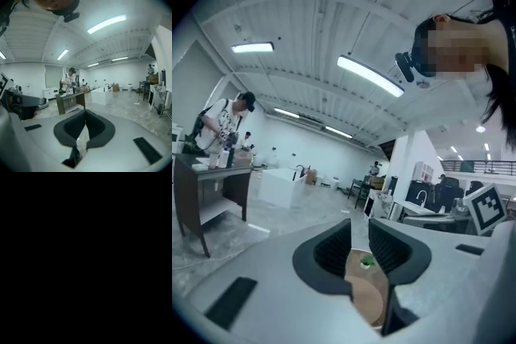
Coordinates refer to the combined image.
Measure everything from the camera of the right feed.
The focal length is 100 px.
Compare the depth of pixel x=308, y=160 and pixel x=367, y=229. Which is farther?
pixel x=308, y=160
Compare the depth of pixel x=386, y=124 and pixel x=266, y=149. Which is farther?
pixel x=266, y=149
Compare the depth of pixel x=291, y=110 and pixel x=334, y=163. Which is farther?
pixel x=334, y=163
